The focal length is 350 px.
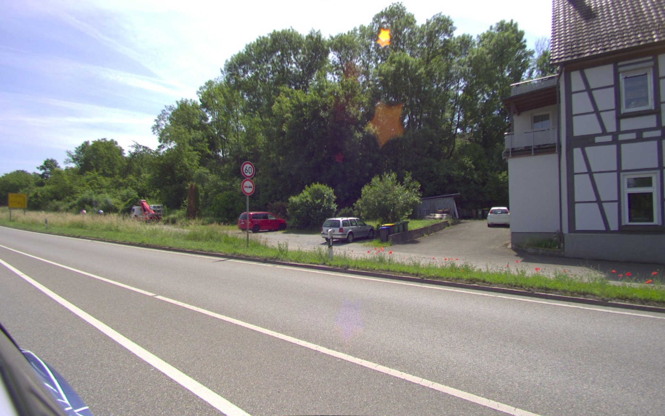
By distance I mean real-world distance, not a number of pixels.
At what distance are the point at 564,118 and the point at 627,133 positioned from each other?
2223 mm

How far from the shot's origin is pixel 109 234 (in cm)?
2102

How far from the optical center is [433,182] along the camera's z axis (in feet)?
122

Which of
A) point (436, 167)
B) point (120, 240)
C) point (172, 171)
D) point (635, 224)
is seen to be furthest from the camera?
point (172, 171)

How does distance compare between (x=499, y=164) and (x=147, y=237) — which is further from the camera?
(x=499, y=164)

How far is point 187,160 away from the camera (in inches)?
2186

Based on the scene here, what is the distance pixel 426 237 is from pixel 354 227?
17.3 feet

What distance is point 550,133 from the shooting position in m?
16.4

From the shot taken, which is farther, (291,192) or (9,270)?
(291,192)

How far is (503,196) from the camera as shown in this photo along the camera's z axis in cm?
3566

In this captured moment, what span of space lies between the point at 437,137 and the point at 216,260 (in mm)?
35482

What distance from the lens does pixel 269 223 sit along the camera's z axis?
28537mm

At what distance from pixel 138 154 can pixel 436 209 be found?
71.8m

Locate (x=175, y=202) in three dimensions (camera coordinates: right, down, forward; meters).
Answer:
(-23.30, -0.61, 52.90)

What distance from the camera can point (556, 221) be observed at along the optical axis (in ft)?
53.2

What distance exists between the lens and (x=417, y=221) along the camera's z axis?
28.3 meters

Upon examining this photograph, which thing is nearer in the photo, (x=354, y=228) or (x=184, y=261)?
(x=184, y=261)

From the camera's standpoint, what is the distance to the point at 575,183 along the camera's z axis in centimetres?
1444

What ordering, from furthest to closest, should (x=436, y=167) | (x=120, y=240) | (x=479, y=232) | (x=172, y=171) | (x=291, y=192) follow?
(x=172, y=171) → (x=291, y=192) → (x=436, y=167) → (x=479, y=232) → (x=120, y=240)

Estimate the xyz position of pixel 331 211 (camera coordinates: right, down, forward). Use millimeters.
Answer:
(370, 374, 28414)

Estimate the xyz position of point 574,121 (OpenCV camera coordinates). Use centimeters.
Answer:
(1038, -350, 1453)

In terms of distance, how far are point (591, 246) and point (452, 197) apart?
871 inches

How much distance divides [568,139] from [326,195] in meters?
17.5
